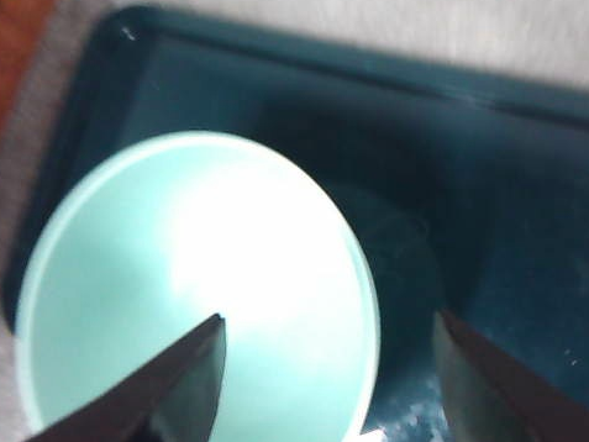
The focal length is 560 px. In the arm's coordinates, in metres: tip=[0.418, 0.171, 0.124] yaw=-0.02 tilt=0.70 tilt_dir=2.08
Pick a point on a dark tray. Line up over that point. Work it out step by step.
Dark tray: at (540, 212)
Spot straight below the gripper: (370, 329)
Gap right in the image ~ 0.043 m
Gap up in the image ~ 0.039 m
Image right, in the arm's axes = (cos(yaw), sin(yaw)) = (cos(-0.02), sin(-0.02)) = (1.000, -0.020)
Image up, in the arm's axes = (-sin(yaw), cos(yaw)) = (0.020, 1.000)
Move = gap right * image right + gap up * image up = 0.043 * (1.000, -0.020) + 0.039 * (0.020, 1.000) = (0.044, 0.038) m
New position = tip + move = (0.418, 0.171) + (0.044, 0.038) = (0.462, 0.209) m
Length of the move = sqrt(0.044**2 + 0.038**2) = 0.058 m
Lined up already (within 0.02 m)? 0.058 >= 0.02, so no
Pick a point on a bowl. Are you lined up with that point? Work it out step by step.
Bowl: at (195, 298)
Spot straight below the gripper: (370, 329)
Gap right in the image ~ -0.087 m
Gap up in the image ~ 0.010 m
Image right, in the arm's axes = (cos(yaw), sin(yaw)) = (cos(-0.02), sin(-0.02)) = (1.000, -0.020)
Image up, in the arm's axes = (-sin(yaw), cos(yaw)) = (0.020, 1.000)
Move = gap right * image right + gap up * image up = -0.087 * (1.000, -0.020) + 0.010 * (0.020, 1.000) = (-0.087, 0.012) m
New position = tip + move = (0.418, 0.171) + (-0.087, 0.012) = (0.331, 0.183) m
Length of the move = sqrt((-0.087)**2 + 0.012**2) = 0.088 m
Lined up (within 0.02 m)? 0.088 >= 0.02, so no
